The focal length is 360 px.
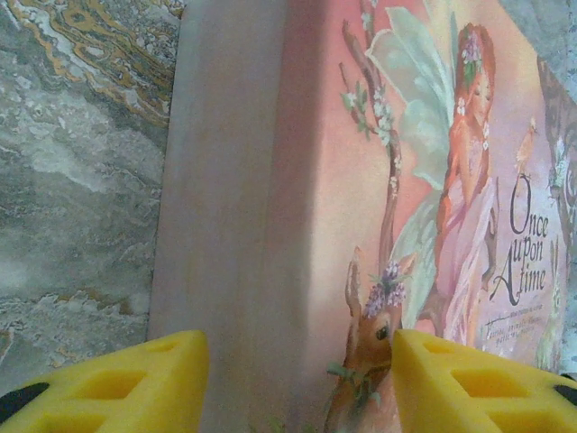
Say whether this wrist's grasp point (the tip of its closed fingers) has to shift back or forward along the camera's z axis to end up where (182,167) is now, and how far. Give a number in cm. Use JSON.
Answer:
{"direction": "forward", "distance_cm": 2.8}

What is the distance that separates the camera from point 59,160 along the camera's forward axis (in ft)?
0.374

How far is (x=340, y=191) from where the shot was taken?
7.8 cm

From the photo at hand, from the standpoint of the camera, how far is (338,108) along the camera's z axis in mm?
77

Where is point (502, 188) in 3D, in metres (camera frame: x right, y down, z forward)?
(0.083, -0.011, 0.138)

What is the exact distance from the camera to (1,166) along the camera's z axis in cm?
10.5

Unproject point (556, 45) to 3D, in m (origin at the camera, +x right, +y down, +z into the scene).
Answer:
(0.349, -0.227, 0.463)

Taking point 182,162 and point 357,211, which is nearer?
point 357,211

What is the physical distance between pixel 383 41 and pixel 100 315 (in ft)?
0.414

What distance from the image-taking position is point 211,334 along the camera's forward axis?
97mm

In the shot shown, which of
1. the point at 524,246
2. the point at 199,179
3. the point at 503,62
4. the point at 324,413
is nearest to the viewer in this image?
the point at 324,413

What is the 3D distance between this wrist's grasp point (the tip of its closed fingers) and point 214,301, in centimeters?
2.6

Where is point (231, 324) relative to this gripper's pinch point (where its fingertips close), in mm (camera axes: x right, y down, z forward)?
(-17, -8, -3)

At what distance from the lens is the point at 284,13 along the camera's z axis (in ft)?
0.272

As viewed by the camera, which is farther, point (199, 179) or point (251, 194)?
point (199, 179)

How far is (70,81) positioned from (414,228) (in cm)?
11.7

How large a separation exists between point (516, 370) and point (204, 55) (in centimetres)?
11.9

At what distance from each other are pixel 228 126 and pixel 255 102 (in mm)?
13

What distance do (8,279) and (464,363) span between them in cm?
12.8

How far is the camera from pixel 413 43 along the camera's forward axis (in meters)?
0.093

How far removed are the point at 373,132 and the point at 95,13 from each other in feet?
0.340

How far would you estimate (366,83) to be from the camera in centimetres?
8.2

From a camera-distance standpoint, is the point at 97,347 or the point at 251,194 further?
the point at 97,347

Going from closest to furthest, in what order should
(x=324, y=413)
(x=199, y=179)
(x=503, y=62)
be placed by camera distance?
(x=324, y=413)
(x=199, y=179)
(x=503, y=62)

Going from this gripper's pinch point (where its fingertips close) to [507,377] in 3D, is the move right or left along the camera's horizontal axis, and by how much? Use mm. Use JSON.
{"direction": "right", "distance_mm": 40}

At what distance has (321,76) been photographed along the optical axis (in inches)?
2.94

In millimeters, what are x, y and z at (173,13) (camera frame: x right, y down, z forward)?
(-46, -78, 134)
